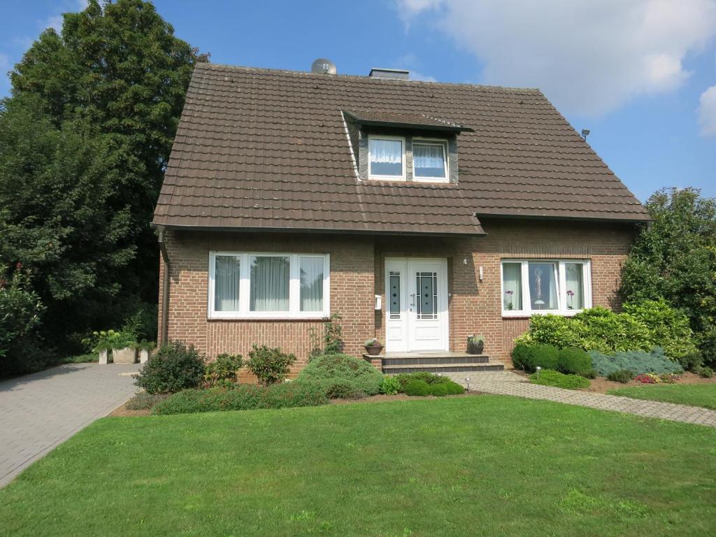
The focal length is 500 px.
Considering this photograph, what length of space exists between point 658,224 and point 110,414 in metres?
12.9

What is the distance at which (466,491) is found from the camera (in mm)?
4559

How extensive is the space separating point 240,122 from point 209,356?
6369 millimetres

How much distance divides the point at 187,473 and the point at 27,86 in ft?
68.4

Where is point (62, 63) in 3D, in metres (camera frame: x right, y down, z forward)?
(-11.70, -8.13, 19.84)

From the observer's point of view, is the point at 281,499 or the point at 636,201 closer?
the point at 281,499

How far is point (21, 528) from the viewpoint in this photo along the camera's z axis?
3871 mm

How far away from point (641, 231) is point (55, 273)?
1663 centimetres

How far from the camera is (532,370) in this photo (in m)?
11.2

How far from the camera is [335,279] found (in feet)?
36.3

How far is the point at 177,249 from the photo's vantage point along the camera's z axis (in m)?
10.6

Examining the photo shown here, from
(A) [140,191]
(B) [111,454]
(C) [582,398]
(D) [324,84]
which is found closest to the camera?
(B) [111,454]

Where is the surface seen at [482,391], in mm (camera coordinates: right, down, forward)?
(2275, 2249, 9133)

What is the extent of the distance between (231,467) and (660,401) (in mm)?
7158

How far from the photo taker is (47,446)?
6.20m

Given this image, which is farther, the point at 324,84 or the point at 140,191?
the point at 140,191

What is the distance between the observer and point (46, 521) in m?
3.99

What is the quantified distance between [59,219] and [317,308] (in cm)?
926

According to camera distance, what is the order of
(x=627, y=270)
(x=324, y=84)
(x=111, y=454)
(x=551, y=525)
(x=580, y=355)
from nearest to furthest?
(x=551, y=525)
(x=111, y=454)
(x=580, y=355)
(x=627, y=270)
(x=324, y=84)

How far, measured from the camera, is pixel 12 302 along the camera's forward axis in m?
11.2

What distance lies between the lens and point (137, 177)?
19969 mm

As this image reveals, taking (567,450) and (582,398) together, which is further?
(582,398)

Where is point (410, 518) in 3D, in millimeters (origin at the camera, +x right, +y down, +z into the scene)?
(425, 2015, 4039)
